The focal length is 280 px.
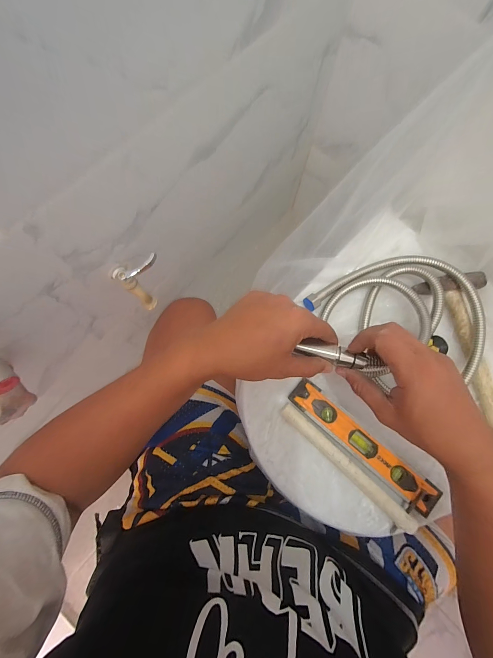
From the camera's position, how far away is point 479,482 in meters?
0.231

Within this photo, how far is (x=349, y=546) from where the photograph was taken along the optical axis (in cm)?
41.3

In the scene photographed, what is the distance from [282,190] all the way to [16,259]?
62.9cm

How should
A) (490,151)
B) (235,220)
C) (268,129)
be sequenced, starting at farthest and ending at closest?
(235,220), (268,129), (490,151)

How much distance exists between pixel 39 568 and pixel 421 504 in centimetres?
40.1

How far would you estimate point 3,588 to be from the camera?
18.9cm

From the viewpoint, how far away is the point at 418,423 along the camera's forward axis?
9.62 inches

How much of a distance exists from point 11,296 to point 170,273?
312 millimetres

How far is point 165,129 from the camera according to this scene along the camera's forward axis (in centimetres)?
34.2

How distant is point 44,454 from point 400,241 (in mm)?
525

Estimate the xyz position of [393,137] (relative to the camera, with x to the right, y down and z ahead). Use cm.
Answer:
(18.0, -23.4, 34.0)

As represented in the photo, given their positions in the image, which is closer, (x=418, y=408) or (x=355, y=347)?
(x=418, y=408)

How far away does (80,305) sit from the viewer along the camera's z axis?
43.8cm

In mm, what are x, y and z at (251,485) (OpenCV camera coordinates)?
(10, 297, 528)

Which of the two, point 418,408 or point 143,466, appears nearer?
point 418,408

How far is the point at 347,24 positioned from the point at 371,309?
46.4 cm

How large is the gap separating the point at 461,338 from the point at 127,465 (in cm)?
45.8

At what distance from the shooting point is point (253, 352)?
9.69 inches

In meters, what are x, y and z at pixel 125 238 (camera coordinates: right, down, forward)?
(-0.178, -0.133, 0.410)

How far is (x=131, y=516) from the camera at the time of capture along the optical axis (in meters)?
0.395

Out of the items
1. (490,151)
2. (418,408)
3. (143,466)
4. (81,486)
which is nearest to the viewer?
(418,408)

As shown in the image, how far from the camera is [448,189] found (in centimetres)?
37.5

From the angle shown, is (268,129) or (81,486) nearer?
(81,486)
